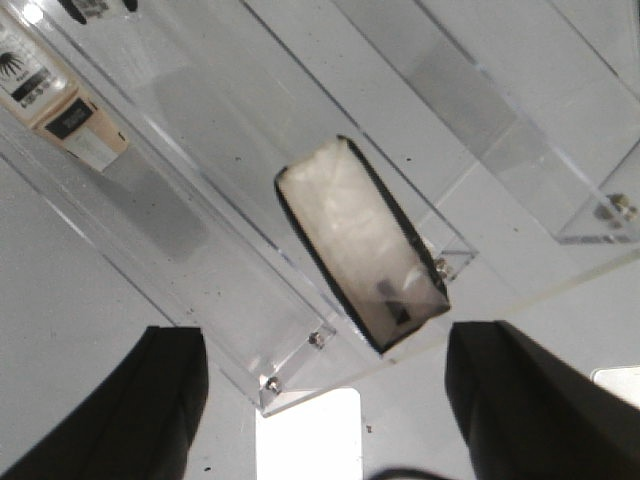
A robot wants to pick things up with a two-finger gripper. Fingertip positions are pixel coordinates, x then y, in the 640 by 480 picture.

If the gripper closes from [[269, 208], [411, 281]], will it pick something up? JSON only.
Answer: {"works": false, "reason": "too_narrow"}

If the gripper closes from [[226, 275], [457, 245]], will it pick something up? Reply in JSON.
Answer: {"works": true}

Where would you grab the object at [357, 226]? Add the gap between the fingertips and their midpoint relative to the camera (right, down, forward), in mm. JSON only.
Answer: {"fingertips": [[273, 290], [406, 203]], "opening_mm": 51, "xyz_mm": [8, 5, 155]}

